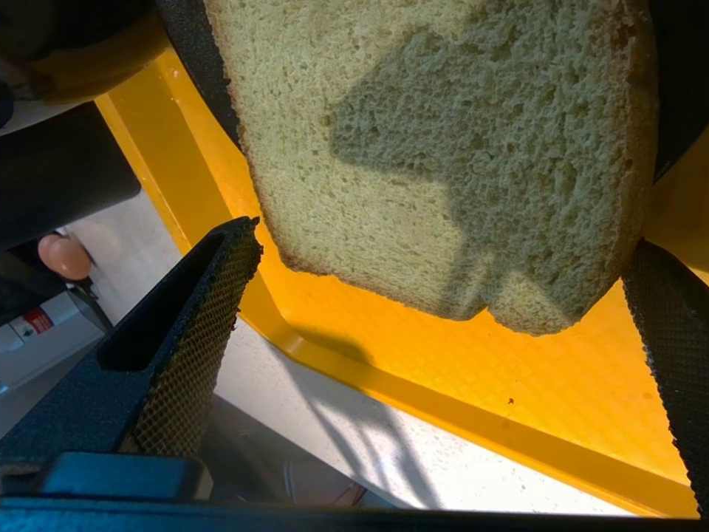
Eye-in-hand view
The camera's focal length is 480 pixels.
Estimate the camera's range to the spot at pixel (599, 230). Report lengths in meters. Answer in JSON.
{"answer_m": 0.092}
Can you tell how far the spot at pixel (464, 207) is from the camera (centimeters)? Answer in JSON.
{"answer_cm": 11.4}
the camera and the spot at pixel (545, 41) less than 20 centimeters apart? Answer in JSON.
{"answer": true}
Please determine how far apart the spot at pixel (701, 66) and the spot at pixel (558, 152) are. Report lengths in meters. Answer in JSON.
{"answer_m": 0.028}
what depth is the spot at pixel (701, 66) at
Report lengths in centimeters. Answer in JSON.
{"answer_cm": 8.0}
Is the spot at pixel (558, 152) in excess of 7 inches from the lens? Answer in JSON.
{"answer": false}
